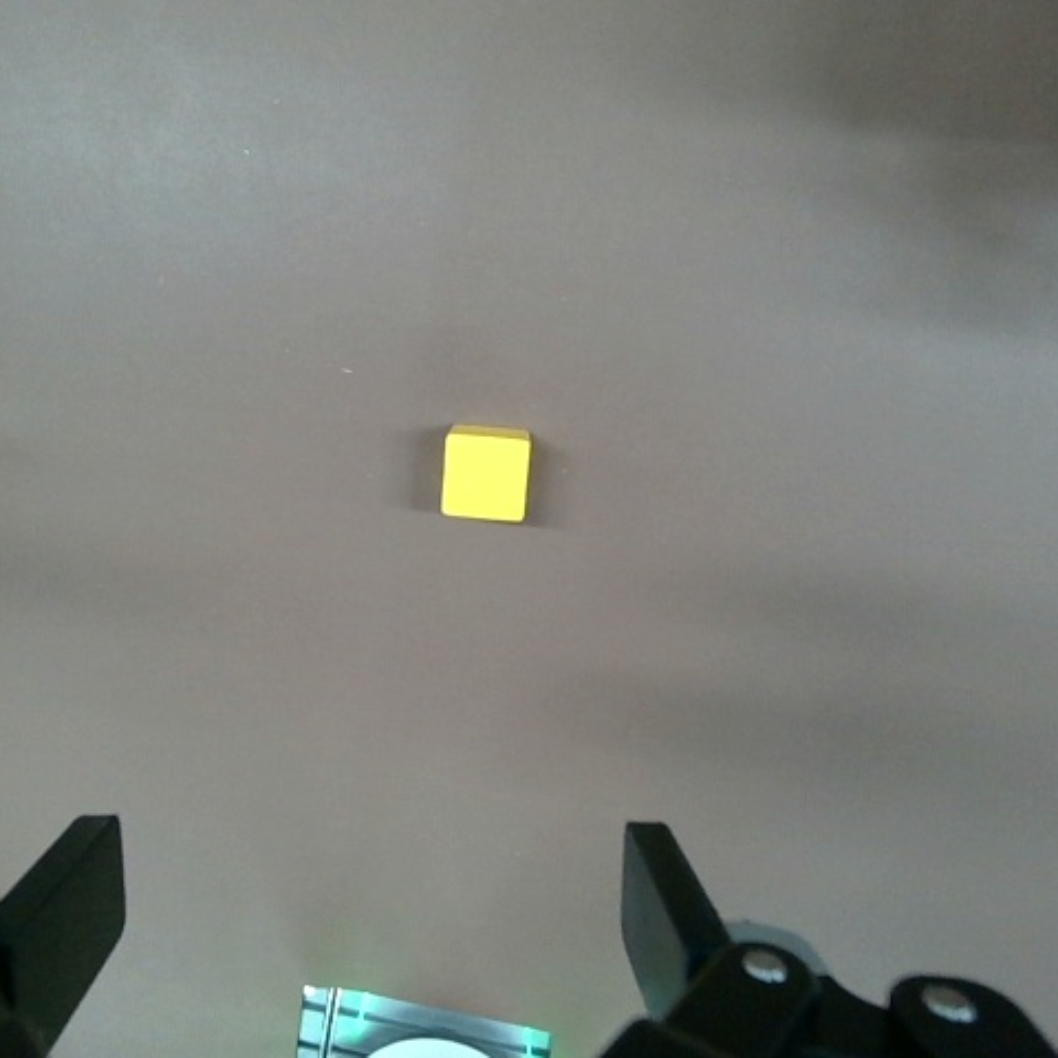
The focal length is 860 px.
[request] How far should the jaws open to grab the yellow block @ column 488, row 457 in millimeters?
[reply] about 49 millimeters
[request] How far off is the yellow block @ column 488, row 457 from whoever took this picture in millimeters?
[reply] about 503 millimeters
